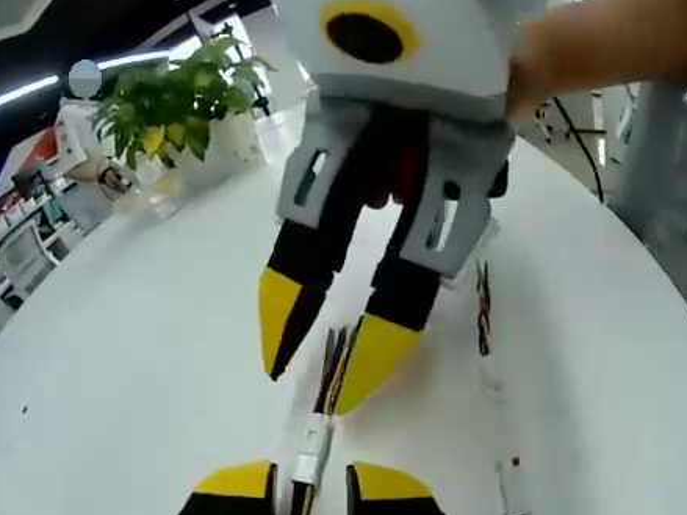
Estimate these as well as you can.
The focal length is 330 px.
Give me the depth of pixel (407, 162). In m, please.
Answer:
0.146m.
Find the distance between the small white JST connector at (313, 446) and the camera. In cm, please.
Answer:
12.5cm.
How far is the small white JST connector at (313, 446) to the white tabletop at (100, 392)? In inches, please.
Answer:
8.1in.
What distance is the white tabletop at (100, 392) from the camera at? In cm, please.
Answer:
20.2cm.
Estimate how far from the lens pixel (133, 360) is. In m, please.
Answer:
0.226m.
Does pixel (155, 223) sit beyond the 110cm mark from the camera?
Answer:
No.
